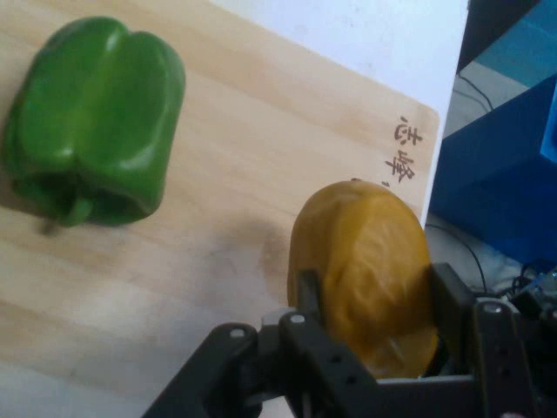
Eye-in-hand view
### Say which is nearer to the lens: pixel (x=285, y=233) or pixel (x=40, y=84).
pixel (x=40, y=84)

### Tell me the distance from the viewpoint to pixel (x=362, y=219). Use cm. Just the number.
17.8

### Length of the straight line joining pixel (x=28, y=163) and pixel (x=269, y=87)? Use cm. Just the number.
14.9

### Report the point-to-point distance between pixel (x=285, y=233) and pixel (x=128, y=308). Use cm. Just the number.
9.1

